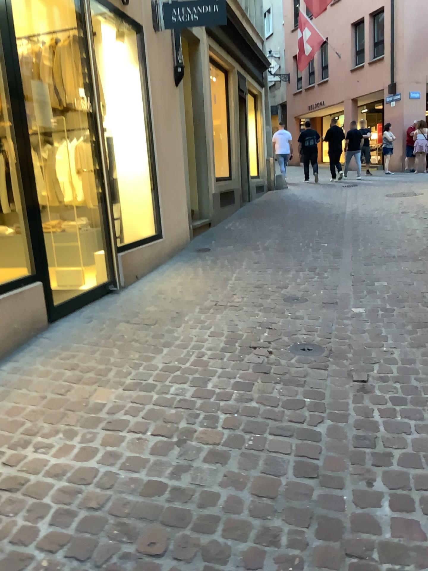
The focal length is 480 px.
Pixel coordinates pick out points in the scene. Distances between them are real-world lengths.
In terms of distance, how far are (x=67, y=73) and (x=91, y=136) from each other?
19.8 inches

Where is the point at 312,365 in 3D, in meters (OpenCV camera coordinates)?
(0.53, 0.47, 2.56)

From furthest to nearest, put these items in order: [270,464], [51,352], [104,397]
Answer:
[51,352] > [104,397] > [270,464]

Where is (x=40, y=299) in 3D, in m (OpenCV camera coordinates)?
(-1.14, 0.13, 3.15)

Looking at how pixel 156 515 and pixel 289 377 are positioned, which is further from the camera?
pixel 289 377

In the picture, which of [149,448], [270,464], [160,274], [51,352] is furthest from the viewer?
[160,274]

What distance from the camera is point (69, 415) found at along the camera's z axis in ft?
7.17

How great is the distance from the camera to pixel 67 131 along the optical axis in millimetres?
3779

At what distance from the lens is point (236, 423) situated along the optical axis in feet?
6.78

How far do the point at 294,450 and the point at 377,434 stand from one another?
1.14ft

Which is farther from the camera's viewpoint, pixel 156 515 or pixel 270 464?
pixel 270 464

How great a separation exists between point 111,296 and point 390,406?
2.43 meters

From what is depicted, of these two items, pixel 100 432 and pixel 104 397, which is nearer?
pixel 100 432

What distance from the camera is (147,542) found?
147 centimetres

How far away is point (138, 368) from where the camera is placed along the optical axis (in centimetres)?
261

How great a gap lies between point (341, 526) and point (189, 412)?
860mm

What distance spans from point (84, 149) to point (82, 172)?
18 centimetres

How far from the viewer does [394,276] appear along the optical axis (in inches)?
159

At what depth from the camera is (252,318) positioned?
3285mm

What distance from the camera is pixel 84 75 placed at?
3.86m

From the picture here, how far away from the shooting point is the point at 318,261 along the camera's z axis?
4785 mm

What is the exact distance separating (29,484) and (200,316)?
178 centimetres

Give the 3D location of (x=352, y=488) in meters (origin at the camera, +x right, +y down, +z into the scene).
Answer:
(0.48, 0.72, 1.65)
